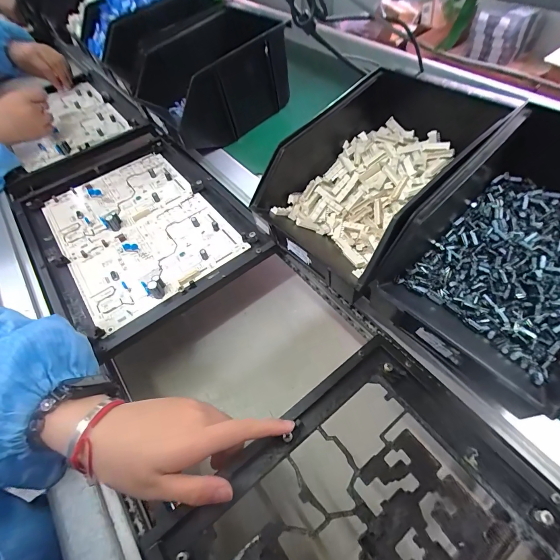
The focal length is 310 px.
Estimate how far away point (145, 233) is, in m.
0.426
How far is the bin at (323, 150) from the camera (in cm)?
35.8
